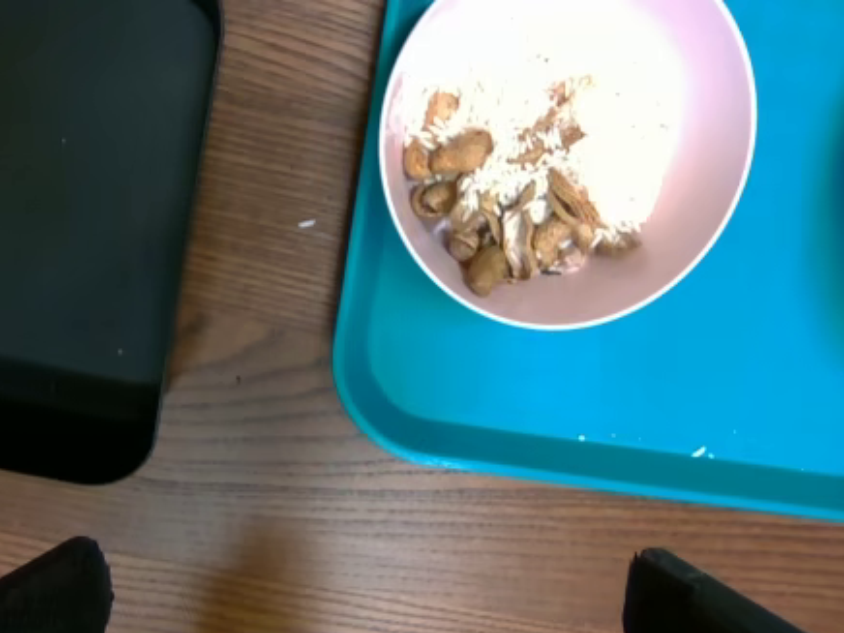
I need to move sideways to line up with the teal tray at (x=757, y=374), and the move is 170 mm to the right.
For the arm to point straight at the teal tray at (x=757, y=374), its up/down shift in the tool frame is 58 mm down.
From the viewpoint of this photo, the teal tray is 273 mm away.
